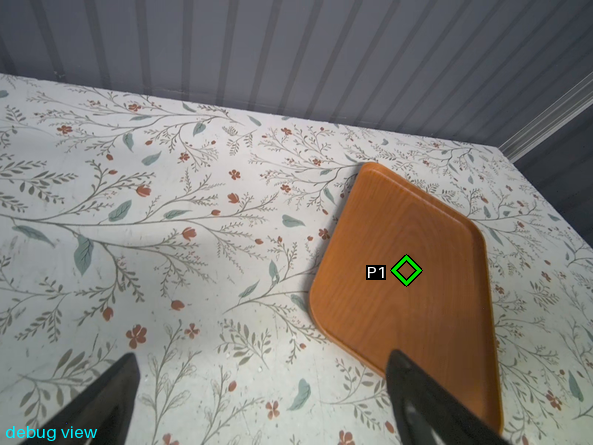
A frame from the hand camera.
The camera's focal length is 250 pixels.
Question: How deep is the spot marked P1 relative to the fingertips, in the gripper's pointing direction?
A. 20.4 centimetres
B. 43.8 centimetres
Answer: A

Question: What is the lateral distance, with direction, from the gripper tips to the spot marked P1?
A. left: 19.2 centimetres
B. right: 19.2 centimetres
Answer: B

